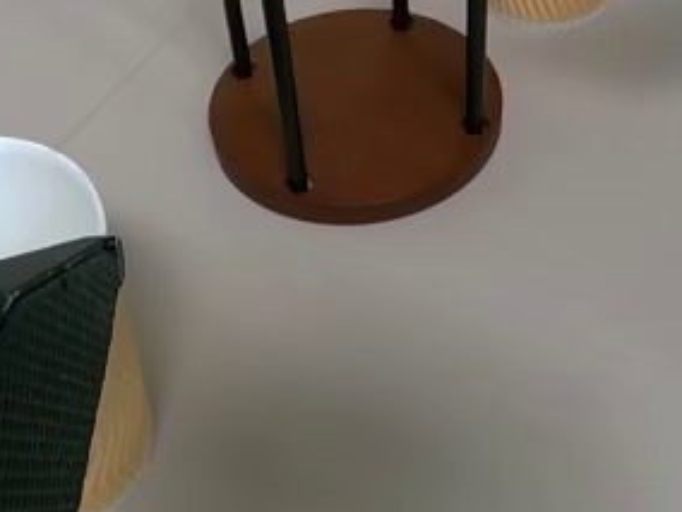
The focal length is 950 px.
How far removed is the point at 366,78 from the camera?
13.48 inches

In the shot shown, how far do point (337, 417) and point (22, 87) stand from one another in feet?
0.628

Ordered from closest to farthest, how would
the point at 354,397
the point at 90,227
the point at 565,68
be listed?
the point at 90,227, the point at 354,397, the point at 565,68

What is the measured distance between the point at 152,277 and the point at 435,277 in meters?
0.090

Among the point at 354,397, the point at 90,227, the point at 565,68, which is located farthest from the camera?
the point at 565,68

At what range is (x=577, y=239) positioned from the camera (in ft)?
0.966

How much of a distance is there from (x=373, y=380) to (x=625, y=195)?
10.3 centimetres

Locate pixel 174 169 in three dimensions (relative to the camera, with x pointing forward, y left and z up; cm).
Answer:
(33.0, 5.8, 3.0)

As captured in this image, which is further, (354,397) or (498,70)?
(498,70)

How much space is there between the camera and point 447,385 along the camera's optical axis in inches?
10.54

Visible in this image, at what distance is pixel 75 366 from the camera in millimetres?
91

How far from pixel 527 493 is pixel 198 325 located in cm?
10.9

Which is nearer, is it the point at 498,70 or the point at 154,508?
the point at 154,508

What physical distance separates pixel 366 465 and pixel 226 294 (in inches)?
2.89

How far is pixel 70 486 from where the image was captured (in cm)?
9.0

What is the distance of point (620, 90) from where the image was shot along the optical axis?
331 mm

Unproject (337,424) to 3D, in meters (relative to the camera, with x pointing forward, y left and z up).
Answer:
(0.265, 0.001, -0.046)

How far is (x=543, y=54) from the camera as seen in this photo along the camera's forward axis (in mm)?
347

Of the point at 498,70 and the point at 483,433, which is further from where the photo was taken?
the point at 498,70

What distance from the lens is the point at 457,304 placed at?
285 millimetres

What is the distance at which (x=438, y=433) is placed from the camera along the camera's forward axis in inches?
10.15

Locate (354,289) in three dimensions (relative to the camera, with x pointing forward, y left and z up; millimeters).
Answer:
(293, -4, -10)
